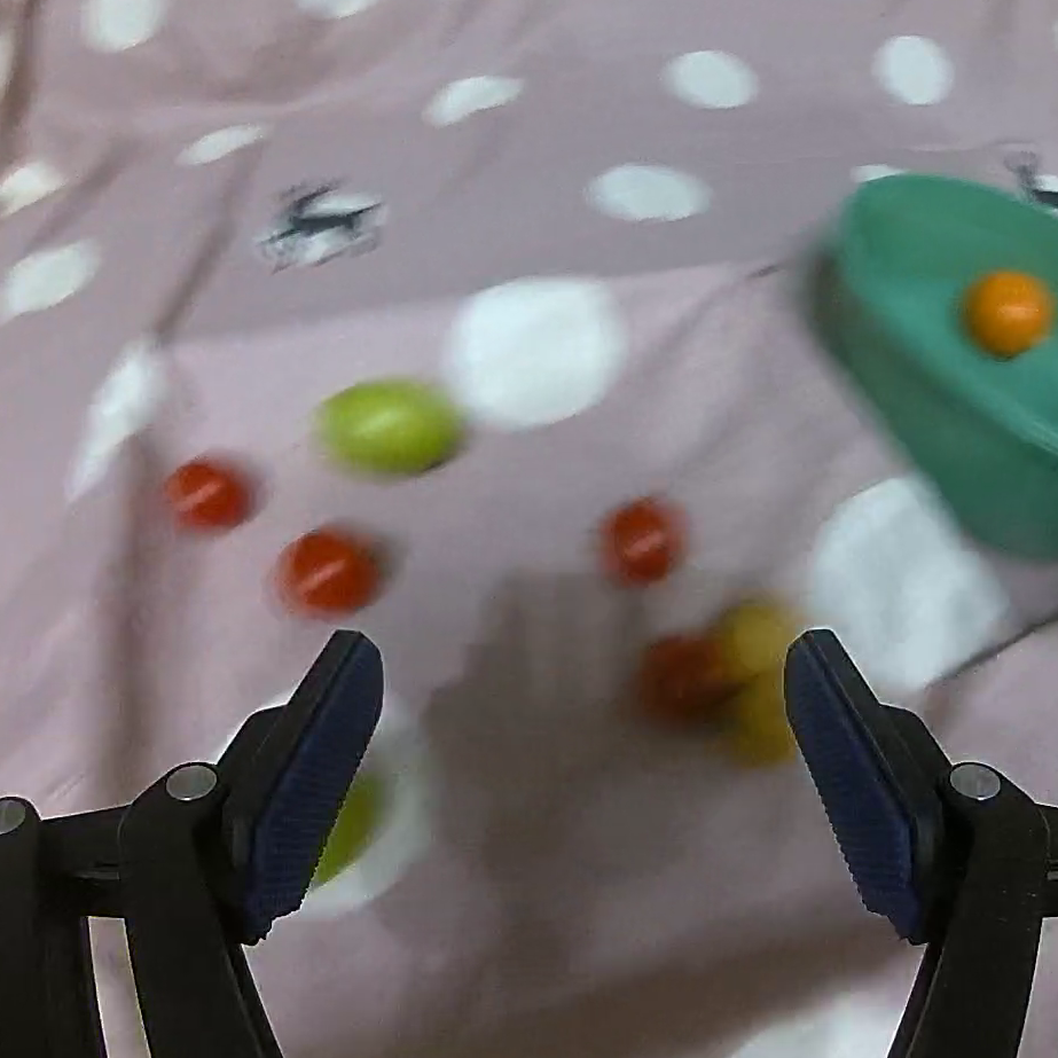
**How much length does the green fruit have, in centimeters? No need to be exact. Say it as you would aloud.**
five centimetres

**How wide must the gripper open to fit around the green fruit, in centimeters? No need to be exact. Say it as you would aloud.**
four centimetres

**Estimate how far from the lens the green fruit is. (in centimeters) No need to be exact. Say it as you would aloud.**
twenty-four centimetres

